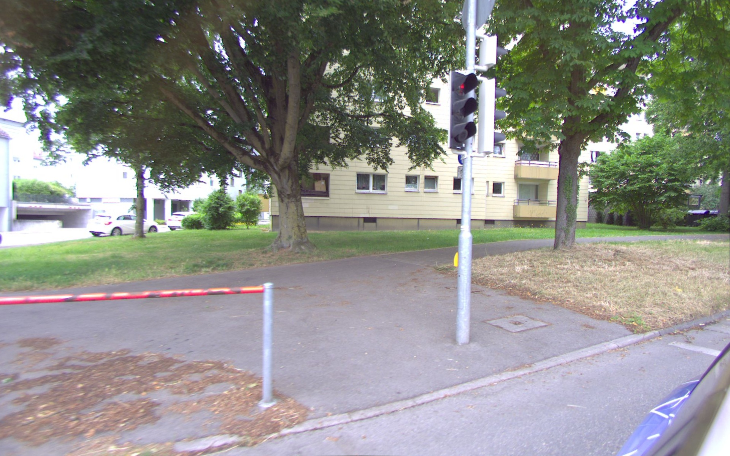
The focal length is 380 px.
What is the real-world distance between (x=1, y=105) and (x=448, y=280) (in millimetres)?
12829

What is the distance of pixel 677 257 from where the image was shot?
10002mm

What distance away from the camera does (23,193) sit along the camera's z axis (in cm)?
3542

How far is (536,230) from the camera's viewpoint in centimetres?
2161

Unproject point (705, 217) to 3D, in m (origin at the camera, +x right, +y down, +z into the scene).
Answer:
(24.52, -0.39, 26.81)

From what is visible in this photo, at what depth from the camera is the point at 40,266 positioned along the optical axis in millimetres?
9088

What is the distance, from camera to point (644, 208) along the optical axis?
27152 millimetres

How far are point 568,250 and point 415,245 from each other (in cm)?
485

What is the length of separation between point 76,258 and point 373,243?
31.0ft

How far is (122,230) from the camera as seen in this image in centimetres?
2357

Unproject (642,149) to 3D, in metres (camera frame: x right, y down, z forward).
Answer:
(18.84, -4.78, 25.19)

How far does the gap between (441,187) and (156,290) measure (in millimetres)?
18917

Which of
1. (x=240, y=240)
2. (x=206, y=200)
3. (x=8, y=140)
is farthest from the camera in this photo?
(x=8, y=140)

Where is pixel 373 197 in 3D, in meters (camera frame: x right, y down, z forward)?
(0.78, -1.47, 22.35)

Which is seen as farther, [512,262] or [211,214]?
[211,214]

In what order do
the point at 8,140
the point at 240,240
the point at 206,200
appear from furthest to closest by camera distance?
the point at 8,140 > the point at 206,200 > the point at 240,240

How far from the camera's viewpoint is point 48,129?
12137 millimetres

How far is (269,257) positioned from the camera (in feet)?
35.5

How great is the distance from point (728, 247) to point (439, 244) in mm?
9192

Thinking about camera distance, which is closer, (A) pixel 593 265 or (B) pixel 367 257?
(A) pixel 593 265

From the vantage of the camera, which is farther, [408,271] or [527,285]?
[408,271]

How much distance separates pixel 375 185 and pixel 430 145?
666 centimetres

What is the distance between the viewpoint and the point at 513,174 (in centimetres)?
2638
